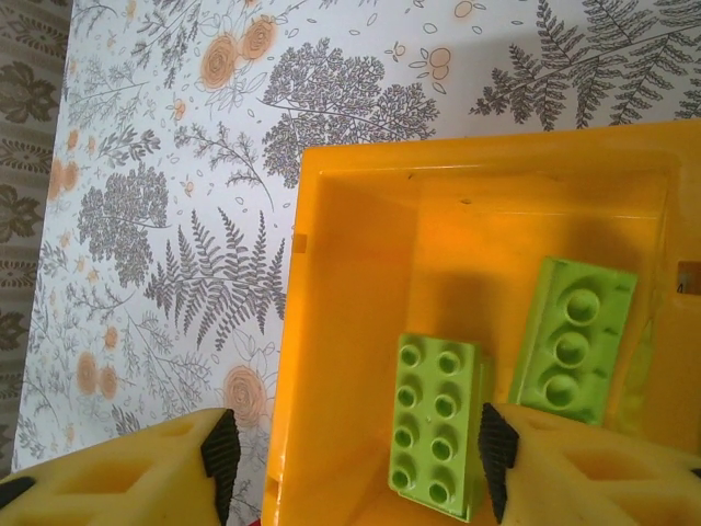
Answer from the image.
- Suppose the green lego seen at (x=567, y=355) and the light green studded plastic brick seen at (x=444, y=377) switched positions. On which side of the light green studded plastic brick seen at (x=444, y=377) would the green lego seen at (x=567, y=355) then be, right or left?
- Left.
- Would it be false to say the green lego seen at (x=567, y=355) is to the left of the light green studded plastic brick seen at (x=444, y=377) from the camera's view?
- Yes.
